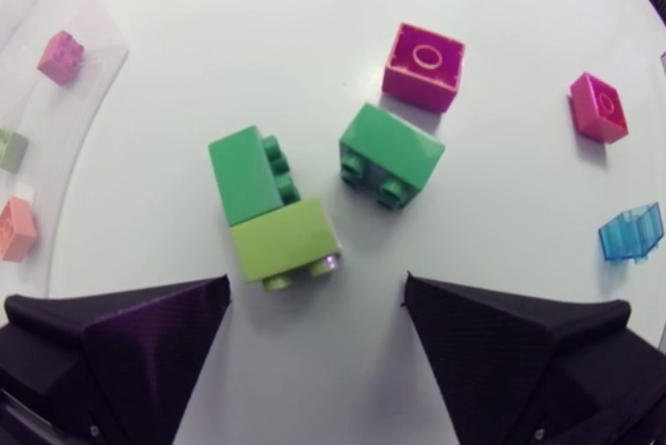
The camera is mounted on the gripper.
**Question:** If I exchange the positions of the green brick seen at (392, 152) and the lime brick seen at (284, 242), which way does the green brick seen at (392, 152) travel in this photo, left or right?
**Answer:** Left

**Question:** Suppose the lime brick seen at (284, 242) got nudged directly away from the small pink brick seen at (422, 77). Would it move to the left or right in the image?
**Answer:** Left

